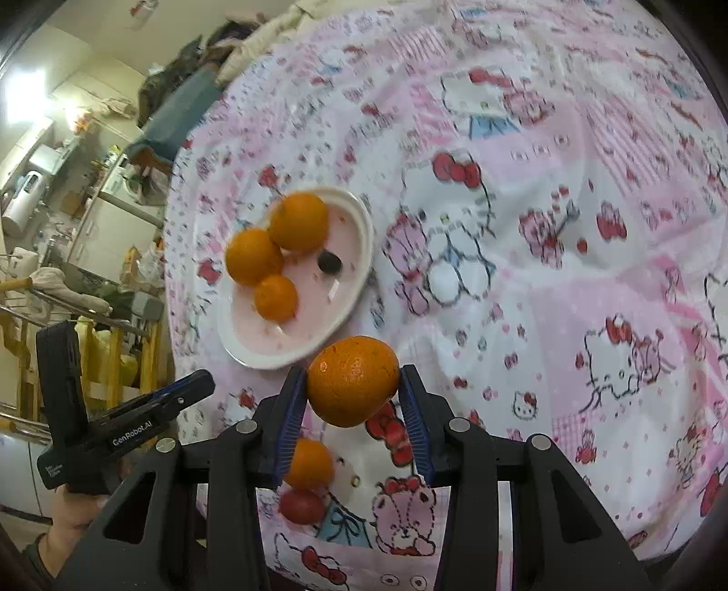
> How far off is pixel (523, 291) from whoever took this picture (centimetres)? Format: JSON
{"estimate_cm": 16.1}
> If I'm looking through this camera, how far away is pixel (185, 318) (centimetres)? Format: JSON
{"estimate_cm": 34.8}
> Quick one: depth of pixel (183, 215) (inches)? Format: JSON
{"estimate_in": 17.5}
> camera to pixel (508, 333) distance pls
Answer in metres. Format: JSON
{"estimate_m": 0.156}
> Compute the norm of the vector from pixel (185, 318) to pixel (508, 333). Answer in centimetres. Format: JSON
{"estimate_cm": 38.6}
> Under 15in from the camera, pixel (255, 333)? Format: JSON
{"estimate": true}
